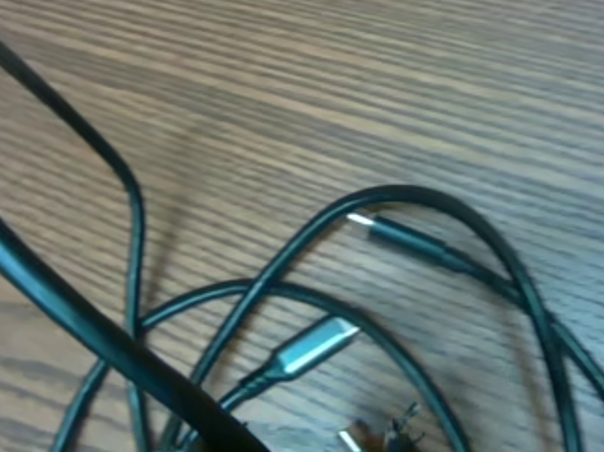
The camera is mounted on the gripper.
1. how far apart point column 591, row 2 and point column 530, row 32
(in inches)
I get 0.8 in.
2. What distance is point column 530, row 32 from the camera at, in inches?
It's 7.6 in away.
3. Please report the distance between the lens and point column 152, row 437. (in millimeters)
About 194 mm from the camera.
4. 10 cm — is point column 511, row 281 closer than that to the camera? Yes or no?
no
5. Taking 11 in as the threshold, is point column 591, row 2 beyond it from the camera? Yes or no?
no
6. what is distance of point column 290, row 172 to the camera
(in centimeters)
The depth is 20.2 cm.
